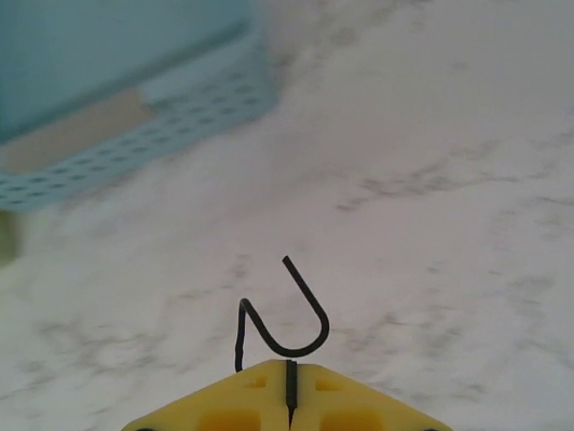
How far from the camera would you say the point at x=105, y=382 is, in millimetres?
Roughly 261 mm from the viewpoint.
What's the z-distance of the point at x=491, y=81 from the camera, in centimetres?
It's 24.7 cm away.
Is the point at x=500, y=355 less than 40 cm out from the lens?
yep
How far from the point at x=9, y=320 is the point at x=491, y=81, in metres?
Best guess: 0.341 m.
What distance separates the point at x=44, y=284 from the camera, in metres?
Close to 0.283 m.
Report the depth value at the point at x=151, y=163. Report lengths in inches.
Approximately 11.1 in.
